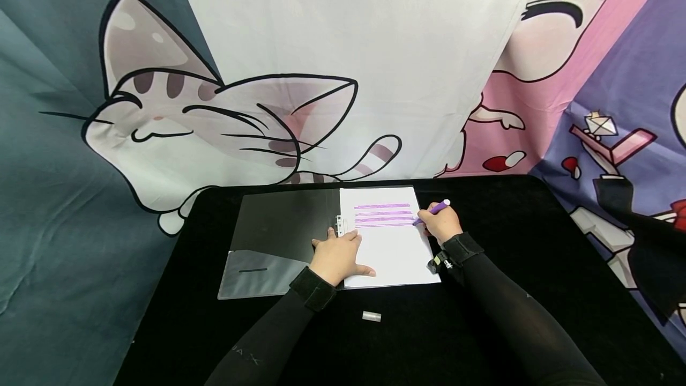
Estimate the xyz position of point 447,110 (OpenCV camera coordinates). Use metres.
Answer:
(0.207, -0.198, 0.549)

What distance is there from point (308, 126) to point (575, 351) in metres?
0.616

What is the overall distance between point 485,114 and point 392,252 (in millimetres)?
406

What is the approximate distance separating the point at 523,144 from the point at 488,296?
47.7cm

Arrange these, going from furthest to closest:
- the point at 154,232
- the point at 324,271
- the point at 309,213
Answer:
the point at 309,213 > the point at 154,232 > the point at 324,271

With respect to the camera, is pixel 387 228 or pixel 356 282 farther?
pixel 387 228

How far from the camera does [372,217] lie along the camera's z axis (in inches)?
26.41

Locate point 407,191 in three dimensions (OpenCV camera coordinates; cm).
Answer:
(15.9, -0.8, 73.0)

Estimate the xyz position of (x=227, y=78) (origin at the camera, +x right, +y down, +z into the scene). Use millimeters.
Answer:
(-223, -230, 460)

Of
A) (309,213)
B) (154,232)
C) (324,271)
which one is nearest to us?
(324,271)

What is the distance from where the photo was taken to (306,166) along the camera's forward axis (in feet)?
2.252

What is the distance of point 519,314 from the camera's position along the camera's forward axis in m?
0.396

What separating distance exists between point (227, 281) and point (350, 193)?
376 mm

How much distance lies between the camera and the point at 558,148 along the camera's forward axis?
0.626m

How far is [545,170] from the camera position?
731mm

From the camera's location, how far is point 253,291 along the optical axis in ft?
1.781

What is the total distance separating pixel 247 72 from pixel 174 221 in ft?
1.421

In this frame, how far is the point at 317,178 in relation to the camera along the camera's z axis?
2.433 ft

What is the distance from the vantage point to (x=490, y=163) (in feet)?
2.369

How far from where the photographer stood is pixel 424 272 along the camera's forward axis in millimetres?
559

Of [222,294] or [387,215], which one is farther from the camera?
[387,215]

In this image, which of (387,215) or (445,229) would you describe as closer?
(445,229)

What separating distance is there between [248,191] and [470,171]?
653 millimetres
